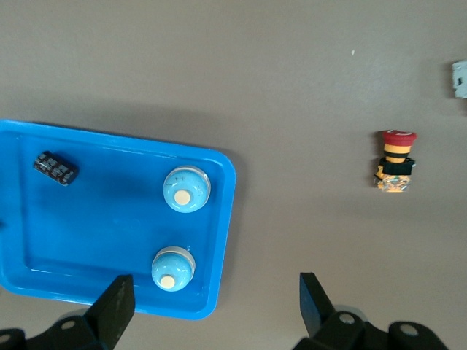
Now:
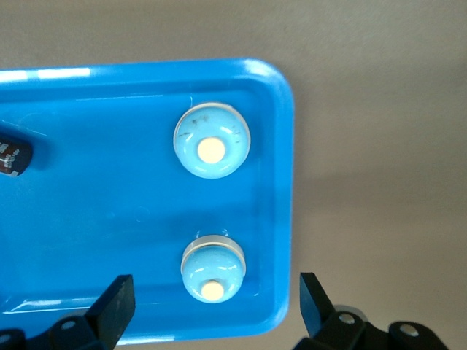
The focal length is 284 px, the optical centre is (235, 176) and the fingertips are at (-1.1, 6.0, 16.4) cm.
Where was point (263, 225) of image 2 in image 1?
[209, 247]
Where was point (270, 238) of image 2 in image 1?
[212, 256]
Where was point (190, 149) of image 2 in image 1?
[170, 193]
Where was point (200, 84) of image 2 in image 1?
[184, 156]
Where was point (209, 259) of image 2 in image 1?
[171, 261]
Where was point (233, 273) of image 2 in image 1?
[184, 274]
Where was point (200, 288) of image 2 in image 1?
[160, 278]
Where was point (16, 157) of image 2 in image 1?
[70, 176]
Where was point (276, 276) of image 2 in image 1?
[210, 282]
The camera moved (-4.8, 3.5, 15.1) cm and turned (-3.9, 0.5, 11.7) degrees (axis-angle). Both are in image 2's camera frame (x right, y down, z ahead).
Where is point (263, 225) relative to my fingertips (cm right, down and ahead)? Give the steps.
Match in image 1: (209, 247)
Lens distortion: small
With the camera's turn undone = (209, 247) rotated by (3.9, -0.5, -11.7) degrees = (220, 231)
Disparity in x = 220 − 263 = -43 px
Pixels from centre = 220 − 235 = -15 px
Depth = (focal length × move right − pixels from centre × move ahead) / disparity = (284 × (-4.8) − (-15) × 15.1) / (-43) = (-1363.2 − (-226.5)) / (-43) = -1136.7 / (-43) = 26.4 cm
Right of the camera = (x − centre x) × depth / focal length = (263 − 235) × 26.4 / 284 = 2.6 cm
Down from the camera = (y − centre y) × depth / focal length = (225 − 176) × 26.4 / 284 = 4.6 cm
Offset = (right, down, depth) − fingertips = (2.6, 4.6, 26.4) − (-1.1, 6.0, 16.4) = (3.7, -1.4, 10.0) cm
Between the fingers? no
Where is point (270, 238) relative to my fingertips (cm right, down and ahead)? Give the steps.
Match in image 1: (212, 256)
Lens distortion: small
With the camera's turn undone = (212, 256) rotated by (3.9, -0.5, -11.7) degrees = (224, 239)
Disparity in x = 224 − 270 = -46 px
Pixels from centre = 224 − 235 = -11 px
Depth = (focal length × move right − pixels from centre × move ahead) / disparity = (284 × (-4.8) − (-11) × 15.1) / (-46) = (-1363.2 − (-166.1)) / (-46) = -1197.1 / (-46) = 26.0 cm
Right of the camera = (x − centre x) × depth / focal length = (270 − 235) × 26.0 / 284 = 3.2 cm
Down from the camera = (y − centre y) × depth / focal length = (238 − 176) × 26.0 / 284 = 5.7 cm
Offset = (right, down, depth) − fingertips = (3.2, 5.7, 26.0) − (-1.1, 6.0, 16.4) = (4.3, -0.3, 9.6) cm
Between the fingers? no
